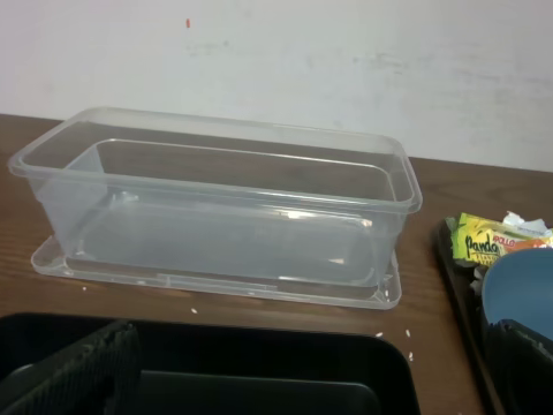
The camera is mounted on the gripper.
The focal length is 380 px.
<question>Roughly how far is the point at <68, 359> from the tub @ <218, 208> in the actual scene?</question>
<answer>0.225 m</answer>
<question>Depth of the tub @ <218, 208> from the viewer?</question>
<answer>0.296 m</answer>
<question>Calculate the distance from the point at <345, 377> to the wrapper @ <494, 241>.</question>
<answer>0.196 m</answer>
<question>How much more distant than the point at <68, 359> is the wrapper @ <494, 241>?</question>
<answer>0.259 m</answer>
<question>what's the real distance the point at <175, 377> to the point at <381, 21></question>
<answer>0.493 m</answer>
